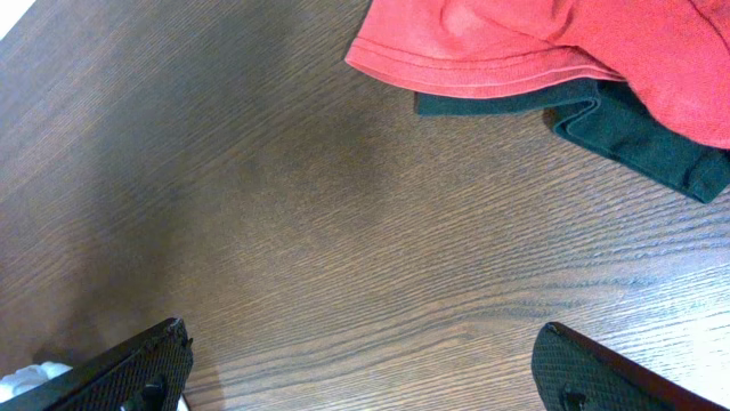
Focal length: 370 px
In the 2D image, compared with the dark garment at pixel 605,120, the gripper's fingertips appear lower.
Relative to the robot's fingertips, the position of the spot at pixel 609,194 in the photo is higher.
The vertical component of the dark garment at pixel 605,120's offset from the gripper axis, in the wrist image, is 33 millimetres up.
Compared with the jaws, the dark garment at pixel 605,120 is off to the right.
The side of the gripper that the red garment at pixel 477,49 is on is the right.
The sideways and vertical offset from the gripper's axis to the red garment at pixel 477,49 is 63 millimetres right and 64 millimetres up.
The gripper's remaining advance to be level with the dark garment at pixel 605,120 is 114 millimetres.
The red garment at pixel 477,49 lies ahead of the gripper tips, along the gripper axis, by 150 millimetres.
